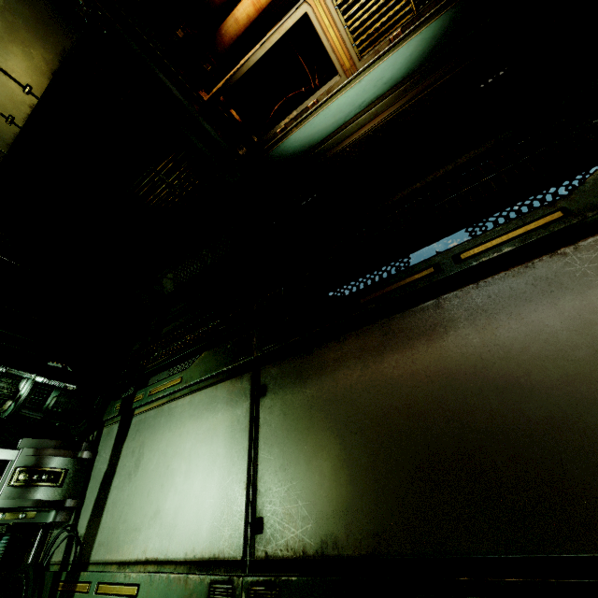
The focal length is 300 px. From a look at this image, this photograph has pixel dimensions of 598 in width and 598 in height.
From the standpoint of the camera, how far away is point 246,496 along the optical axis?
2.19 meters

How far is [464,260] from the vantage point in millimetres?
2010

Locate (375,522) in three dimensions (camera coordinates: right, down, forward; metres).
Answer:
(0.41, 1.22, 1.63)

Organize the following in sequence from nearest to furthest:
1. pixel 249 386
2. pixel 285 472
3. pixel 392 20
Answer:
pixel 285 472 → pixel 249 386 → pixel 392 20

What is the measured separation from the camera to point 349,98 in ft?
10.9

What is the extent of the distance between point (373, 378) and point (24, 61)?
15.8 feet

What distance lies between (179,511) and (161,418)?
107 centimetres

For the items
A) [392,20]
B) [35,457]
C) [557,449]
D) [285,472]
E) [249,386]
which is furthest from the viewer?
[35,457]

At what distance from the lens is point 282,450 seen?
7.18 feet

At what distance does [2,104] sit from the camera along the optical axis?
3.53 m

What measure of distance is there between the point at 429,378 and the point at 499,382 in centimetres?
36

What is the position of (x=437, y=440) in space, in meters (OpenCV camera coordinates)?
(0.76, 0.78, 1.64)

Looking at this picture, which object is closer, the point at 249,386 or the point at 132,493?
the point at 249,386

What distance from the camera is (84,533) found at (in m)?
3.13

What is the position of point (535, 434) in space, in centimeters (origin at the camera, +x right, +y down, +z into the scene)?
(112, 64, 142)

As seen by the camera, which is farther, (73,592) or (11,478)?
(11,478)

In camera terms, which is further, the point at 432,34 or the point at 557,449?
the point at 432,34

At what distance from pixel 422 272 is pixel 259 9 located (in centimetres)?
317

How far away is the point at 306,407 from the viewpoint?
2248mm

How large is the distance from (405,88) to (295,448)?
326cm

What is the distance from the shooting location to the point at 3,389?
343 cm

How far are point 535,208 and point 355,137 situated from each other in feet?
5.99

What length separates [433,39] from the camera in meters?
2.86
